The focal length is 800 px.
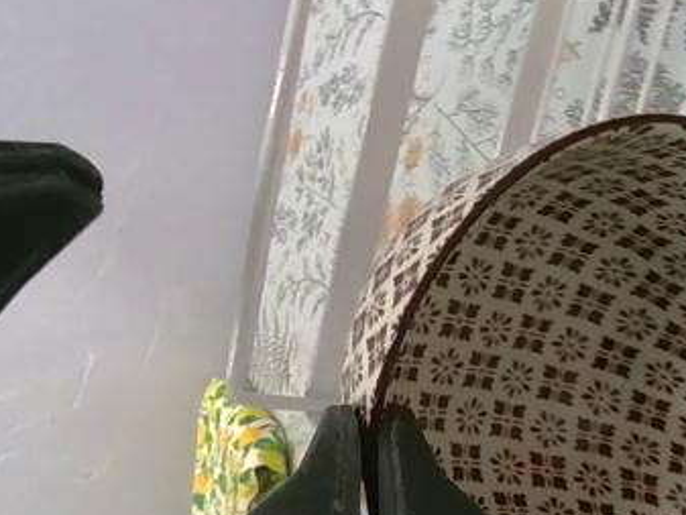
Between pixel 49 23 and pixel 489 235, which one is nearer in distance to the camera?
pixel 489 235

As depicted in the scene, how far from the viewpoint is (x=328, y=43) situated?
0.68 meters

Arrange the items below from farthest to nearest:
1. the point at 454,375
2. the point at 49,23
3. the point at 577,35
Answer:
the point at 49,23
the point at 577,35
the point at 454,375

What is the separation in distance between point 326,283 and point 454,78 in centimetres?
20.4

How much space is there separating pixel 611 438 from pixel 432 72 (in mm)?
323

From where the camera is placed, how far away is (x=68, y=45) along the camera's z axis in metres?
0.72

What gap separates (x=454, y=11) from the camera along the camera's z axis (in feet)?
1.54

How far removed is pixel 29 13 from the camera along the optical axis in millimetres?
707

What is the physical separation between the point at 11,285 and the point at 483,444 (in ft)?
0.38

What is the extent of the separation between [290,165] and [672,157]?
57.5cm

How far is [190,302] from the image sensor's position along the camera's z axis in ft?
2.56

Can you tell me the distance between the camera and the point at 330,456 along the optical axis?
0.11 meters

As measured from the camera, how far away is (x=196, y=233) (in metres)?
0.78

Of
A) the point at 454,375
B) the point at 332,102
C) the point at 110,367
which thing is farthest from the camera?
the point at 110,367

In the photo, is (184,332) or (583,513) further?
(184,332)

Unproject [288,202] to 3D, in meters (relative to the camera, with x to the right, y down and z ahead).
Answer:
(-0.048, -0.048, 0.721)

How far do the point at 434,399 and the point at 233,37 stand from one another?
2.099 feet

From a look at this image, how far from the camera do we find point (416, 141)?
1.616ft

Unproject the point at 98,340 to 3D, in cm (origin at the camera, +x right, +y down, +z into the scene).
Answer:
(-22.8, 7.9, 75.7)

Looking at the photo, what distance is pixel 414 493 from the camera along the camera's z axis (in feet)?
0.32

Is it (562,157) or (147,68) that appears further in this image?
(147,68)

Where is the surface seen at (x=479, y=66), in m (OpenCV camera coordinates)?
(0.073, -0.102, 0.434)

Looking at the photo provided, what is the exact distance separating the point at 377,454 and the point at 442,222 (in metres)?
0.05
